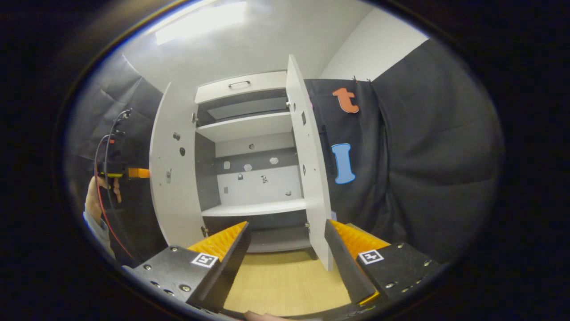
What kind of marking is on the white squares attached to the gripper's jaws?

A black-and-white square code marker

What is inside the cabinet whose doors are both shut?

The cabinet's doors are actually open, not shut.

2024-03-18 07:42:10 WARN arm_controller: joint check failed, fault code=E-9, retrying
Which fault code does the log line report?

E-9

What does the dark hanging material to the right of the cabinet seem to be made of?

Black fabric

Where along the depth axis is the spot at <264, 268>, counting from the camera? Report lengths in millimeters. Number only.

512

